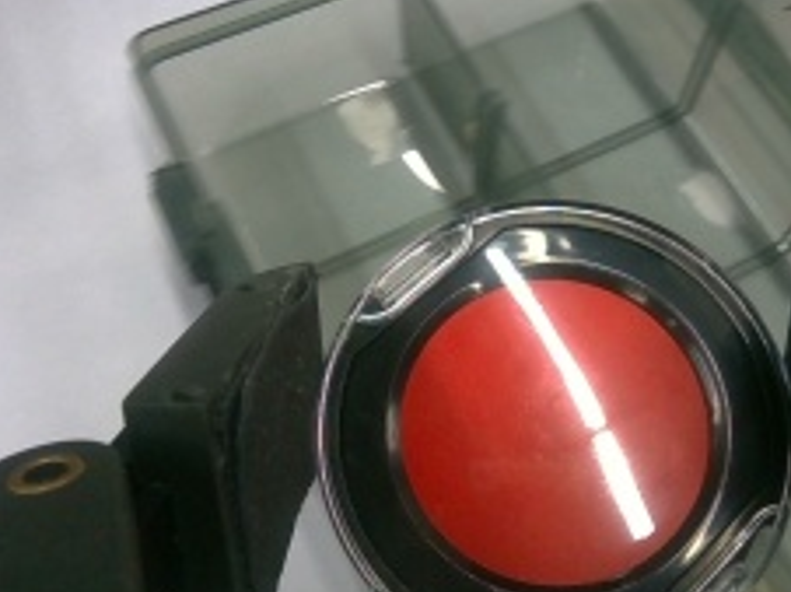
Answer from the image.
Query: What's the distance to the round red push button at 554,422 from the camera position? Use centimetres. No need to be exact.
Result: It's about 9 cm away.
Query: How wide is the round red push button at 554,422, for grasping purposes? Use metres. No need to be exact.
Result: 0.04 m
